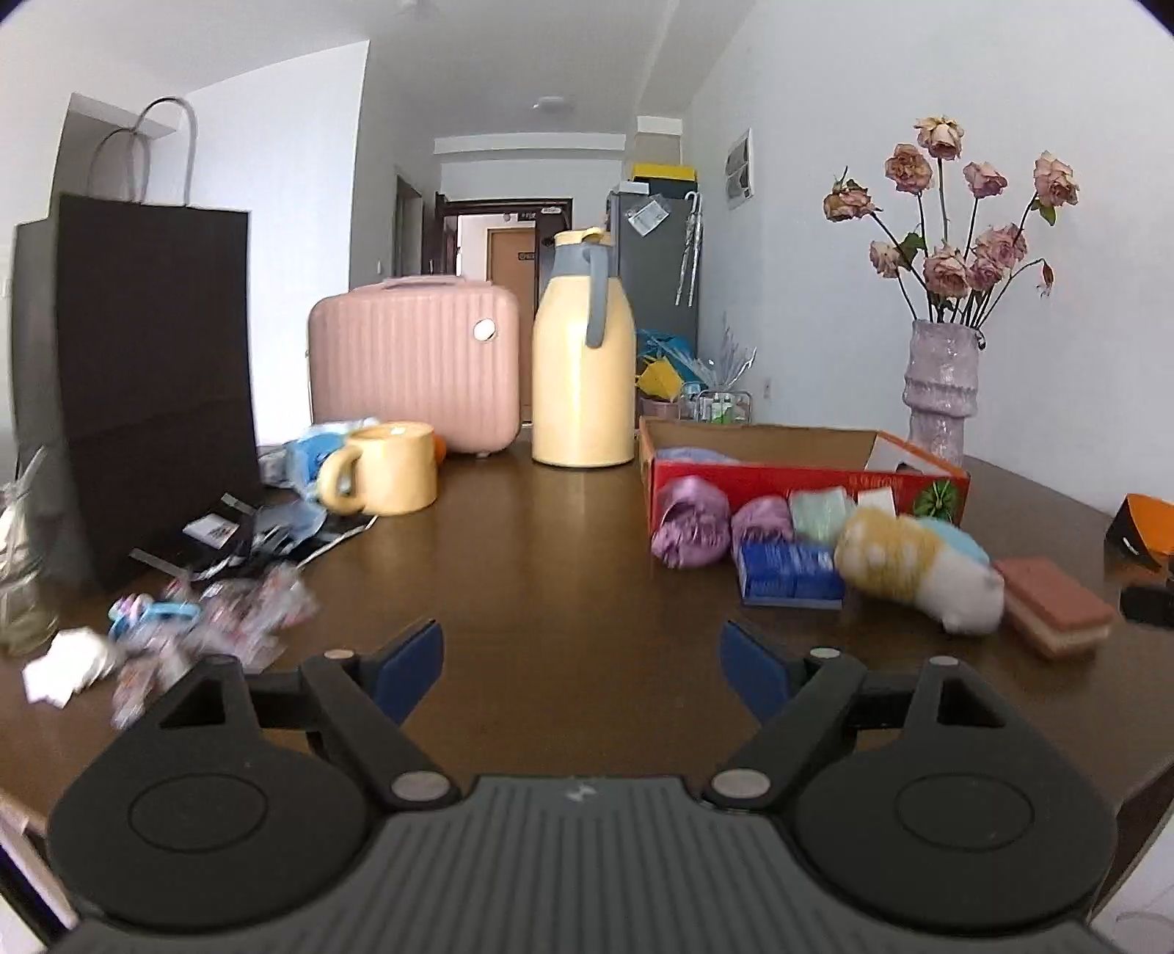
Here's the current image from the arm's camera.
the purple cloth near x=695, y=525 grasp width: 2.1 inches
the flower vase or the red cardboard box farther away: the flower vase
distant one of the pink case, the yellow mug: the pink case
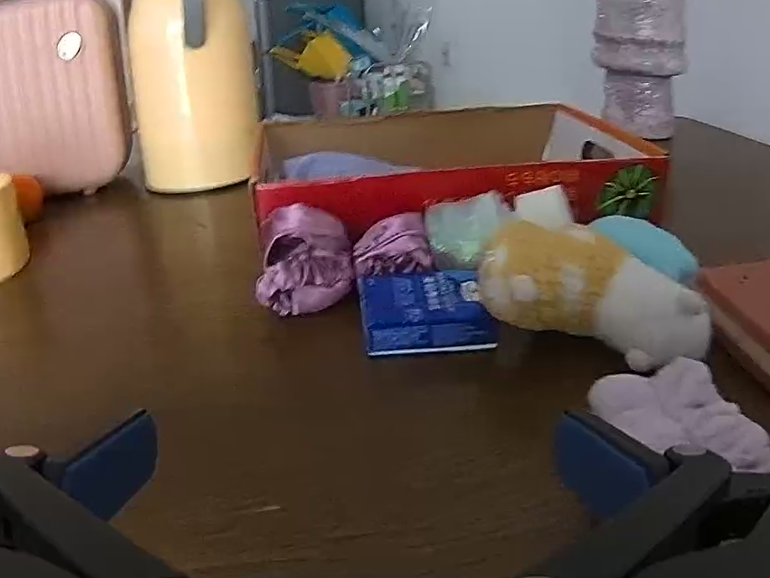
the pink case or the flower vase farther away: the flower vase
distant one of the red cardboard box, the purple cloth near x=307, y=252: the red cardboard box
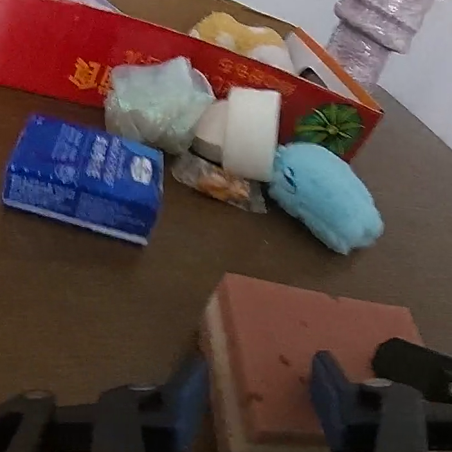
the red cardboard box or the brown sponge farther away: the red cardboard box
